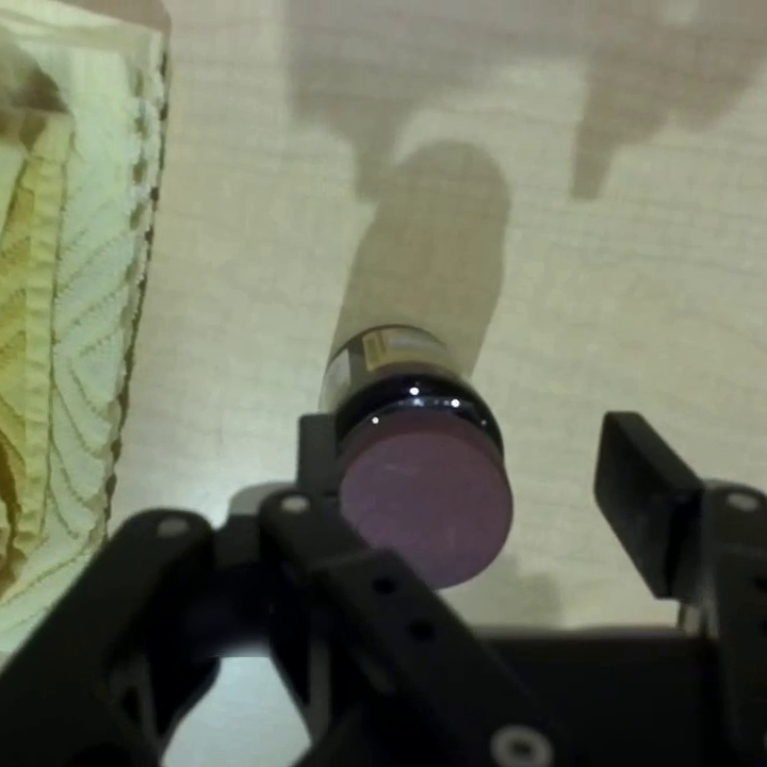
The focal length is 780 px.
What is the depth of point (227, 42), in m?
0.231
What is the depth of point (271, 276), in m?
0.249
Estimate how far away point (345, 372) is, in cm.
21.6
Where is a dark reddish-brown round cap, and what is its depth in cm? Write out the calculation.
Position in the image: (425, 477)
Opposite edges: (350, 434), (504, 541)
Span in the image = sqrt((504 - 350)^2 + (541 - 434)^2) = 188 px
Physical span: about 4.0 cm
Distance from the camera = focal length * physical span / span in the image = 780 * 4.0 / 188 = 16.6 cm
